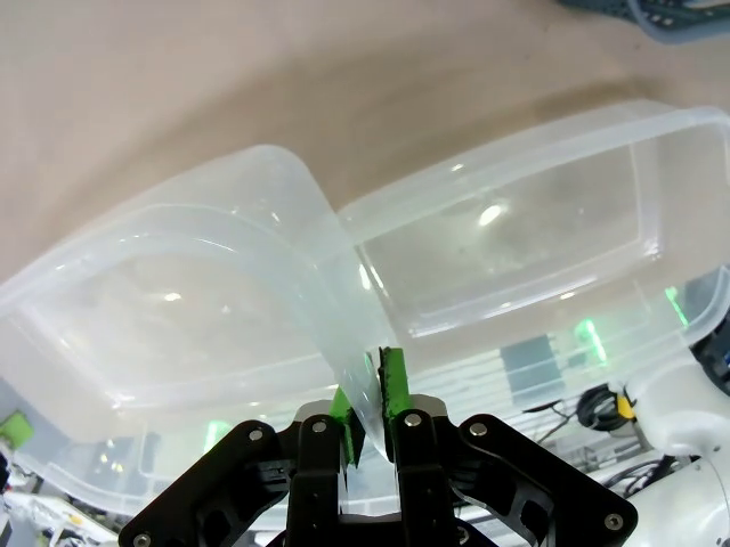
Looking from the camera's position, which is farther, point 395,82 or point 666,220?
point 666,220

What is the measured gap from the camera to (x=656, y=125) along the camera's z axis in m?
0.18

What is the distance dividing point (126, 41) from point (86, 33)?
0.04m

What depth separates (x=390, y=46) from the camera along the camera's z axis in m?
0.25

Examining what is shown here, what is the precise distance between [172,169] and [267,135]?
0.291ft

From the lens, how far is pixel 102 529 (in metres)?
1.21

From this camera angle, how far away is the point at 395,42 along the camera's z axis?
0.25m

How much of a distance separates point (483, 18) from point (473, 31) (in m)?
0.01

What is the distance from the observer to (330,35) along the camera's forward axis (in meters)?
0.25

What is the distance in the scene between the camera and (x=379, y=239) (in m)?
0.35

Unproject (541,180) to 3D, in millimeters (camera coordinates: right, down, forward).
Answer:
(143, -83, 310)

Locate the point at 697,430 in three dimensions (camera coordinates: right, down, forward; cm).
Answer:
(37.2, 16.6, 33.4)

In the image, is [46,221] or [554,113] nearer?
[554,113]

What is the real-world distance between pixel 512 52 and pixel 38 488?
80.57 inches

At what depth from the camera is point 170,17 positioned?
23.5 centimetres

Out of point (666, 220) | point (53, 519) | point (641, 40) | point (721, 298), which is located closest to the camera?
point (641, 40)

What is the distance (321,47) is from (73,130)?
0.753 ft

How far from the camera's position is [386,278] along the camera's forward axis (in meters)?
0.37

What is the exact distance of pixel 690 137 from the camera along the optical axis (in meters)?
0.27

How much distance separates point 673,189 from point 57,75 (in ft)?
1.84

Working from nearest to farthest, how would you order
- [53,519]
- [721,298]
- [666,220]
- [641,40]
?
[641,40] < [721,298] < [666,220] < [53,519]

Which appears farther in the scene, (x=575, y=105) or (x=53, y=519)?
(x=53, y=519)

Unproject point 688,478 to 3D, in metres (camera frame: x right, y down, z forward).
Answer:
(0.347, 0.211, 0.310)
